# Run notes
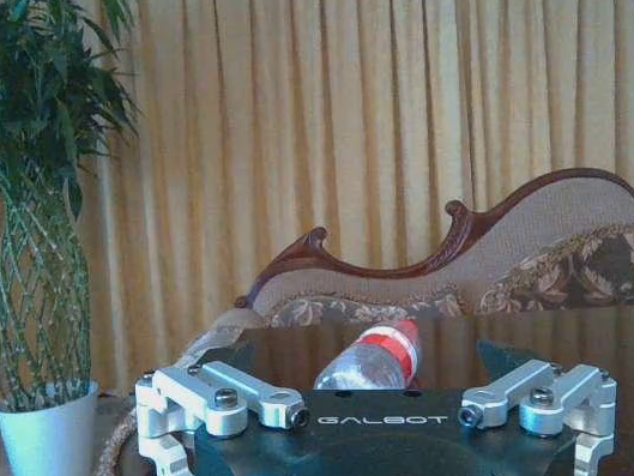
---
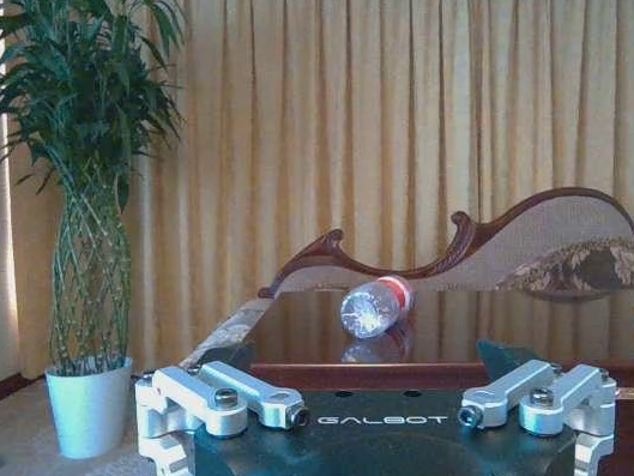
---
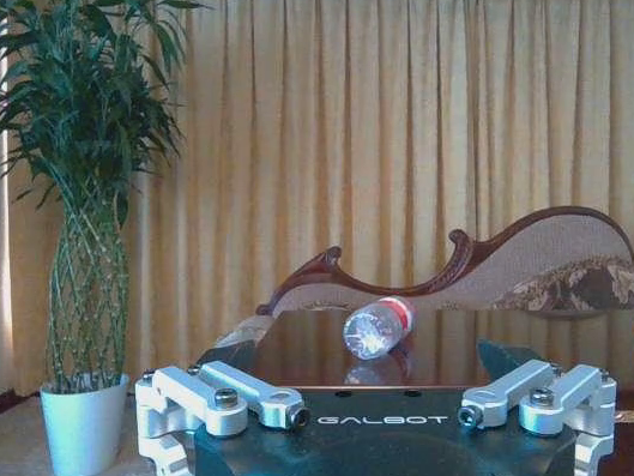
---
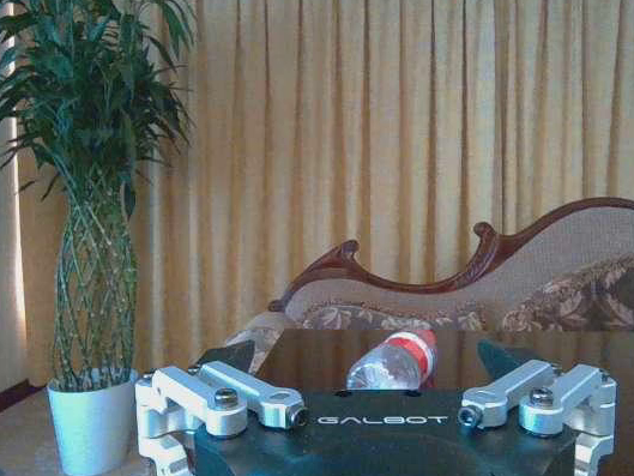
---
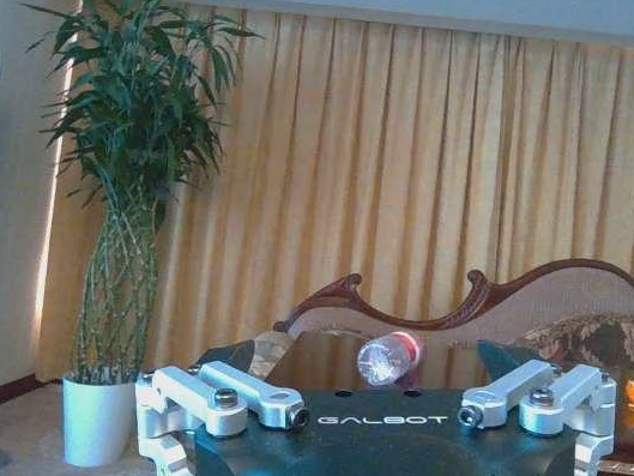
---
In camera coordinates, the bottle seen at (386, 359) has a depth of 0.6 meters.
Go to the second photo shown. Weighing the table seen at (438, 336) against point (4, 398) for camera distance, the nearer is the table seen at (438, 336).
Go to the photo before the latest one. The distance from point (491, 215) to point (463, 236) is 0.2 meters.
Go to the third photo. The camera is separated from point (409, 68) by 2.6 meters.
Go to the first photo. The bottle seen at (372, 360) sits 0.4 meters from the camera.
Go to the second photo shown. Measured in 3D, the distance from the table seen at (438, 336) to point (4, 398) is 2.8 meters.
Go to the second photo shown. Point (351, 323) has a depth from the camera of 0.6 meters.
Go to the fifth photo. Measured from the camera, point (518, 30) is 2.6 meters away.
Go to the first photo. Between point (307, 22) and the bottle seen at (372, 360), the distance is 2.3 meters.
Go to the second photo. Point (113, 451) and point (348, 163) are 1.7 meters apart.
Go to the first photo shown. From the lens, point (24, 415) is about 1.6 meters away.
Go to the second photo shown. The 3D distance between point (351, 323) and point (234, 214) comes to 2.1 meters.
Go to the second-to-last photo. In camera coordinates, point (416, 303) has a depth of 1.9 meters.
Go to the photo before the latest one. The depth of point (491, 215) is 2.4 meters.
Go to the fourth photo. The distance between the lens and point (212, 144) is 2.5 meters.
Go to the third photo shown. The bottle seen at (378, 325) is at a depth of 0.6 meters.
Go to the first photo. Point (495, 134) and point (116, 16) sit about 1.8 meters from each other.
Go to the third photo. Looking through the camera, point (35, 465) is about 2.0 meters away.
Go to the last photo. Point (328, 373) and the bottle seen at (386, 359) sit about 0.1 meters from each other.
